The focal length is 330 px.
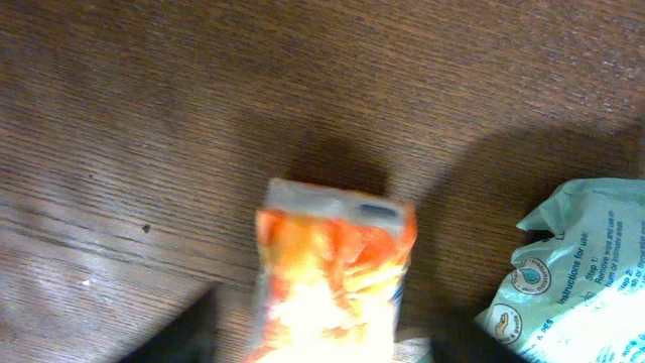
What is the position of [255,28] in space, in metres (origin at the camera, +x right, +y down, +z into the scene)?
(-0.024, -0.054, 0.114)

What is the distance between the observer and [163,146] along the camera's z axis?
0.419 feet

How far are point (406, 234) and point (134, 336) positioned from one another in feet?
0.449

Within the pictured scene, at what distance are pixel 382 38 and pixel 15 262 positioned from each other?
0.185 m

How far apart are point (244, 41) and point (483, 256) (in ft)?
0.403

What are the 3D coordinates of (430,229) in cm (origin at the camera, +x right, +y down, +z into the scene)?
(4.2, 1.9, 12.9)

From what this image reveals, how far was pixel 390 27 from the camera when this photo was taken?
0.111 m

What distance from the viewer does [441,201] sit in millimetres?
126

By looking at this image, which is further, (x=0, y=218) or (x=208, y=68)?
(x=0, y=218)

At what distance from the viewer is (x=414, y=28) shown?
111 mm

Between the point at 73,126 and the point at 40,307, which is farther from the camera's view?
the point at 40,307

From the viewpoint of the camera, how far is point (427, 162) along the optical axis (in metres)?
0.123

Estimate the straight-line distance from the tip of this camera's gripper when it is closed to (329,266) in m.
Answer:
0.014

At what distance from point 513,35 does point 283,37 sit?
7.8cm

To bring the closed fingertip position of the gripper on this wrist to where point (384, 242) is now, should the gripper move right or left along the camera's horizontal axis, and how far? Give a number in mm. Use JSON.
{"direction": "right", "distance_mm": 21}

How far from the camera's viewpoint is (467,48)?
0.365 ft

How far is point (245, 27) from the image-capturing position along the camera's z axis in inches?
4.48

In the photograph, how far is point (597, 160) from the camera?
0.118 meters

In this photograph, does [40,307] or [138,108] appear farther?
[40,307]

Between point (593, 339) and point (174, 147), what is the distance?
0.156 metres

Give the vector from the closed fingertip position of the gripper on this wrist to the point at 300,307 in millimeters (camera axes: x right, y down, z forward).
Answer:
(-7, 8, 15)

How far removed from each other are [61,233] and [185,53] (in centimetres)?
9.7

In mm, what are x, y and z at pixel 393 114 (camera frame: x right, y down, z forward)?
(25, -25, 119)

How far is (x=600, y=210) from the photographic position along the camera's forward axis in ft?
0.328

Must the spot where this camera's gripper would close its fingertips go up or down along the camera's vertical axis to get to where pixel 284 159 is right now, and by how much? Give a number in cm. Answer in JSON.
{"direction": "up", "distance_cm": 4.2}
